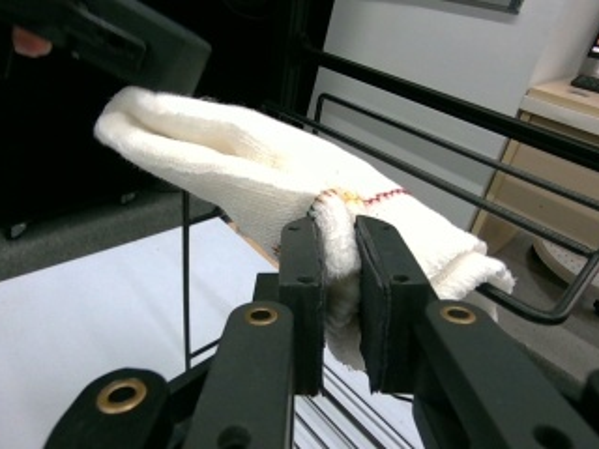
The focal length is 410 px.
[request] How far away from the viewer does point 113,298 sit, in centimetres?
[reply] 44.6 cm
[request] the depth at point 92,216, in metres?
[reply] 1.647 m
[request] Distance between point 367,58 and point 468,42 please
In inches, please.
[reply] 14.7 in
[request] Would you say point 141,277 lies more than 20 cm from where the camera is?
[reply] yes
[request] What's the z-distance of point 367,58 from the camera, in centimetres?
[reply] 147.0 cm
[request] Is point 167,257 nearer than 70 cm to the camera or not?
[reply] yes
